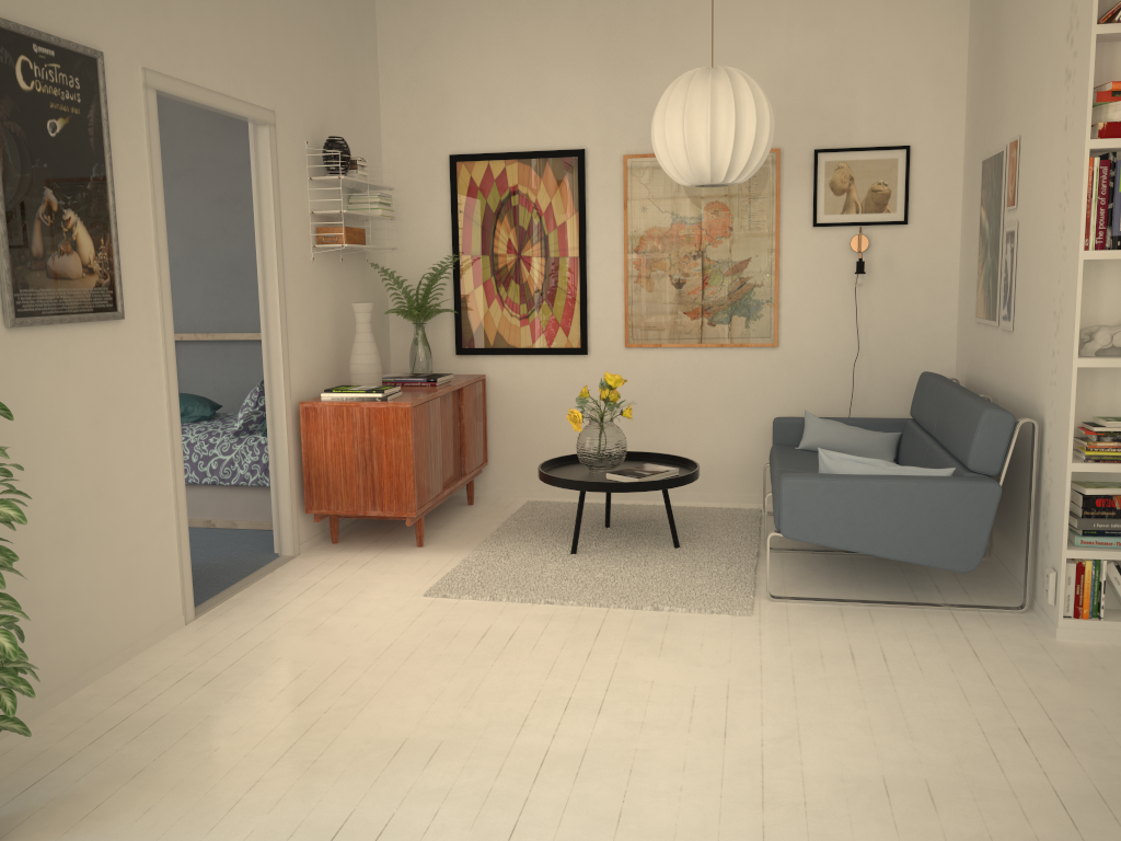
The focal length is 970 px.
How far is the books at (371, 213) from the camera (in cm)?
520.1
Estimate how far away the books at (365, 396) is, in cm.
460.5
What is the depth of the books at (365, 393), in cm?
460.4
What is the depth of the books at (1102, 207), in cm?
327.8
